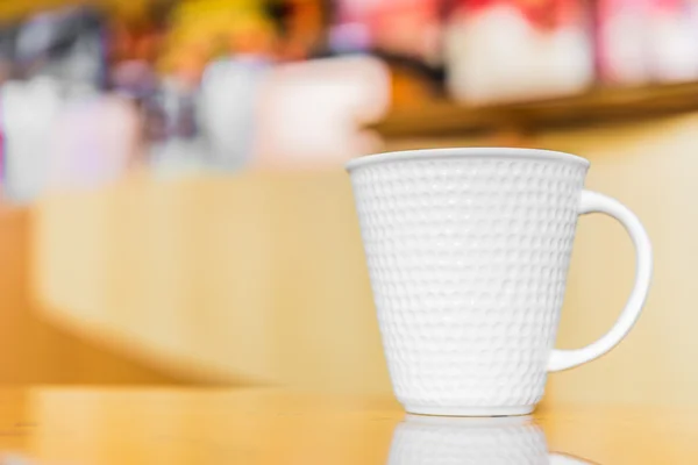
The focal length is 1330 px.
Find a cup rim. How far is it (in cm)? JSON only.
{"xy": [463, 154], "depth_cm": 52.3}
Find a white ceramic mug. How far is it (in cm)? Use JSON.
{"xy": [479, 271], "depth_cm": 52.4}
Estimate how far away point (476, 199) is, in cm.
52.4
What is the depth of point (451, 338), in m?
0.526
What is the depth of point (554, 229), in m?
0.531
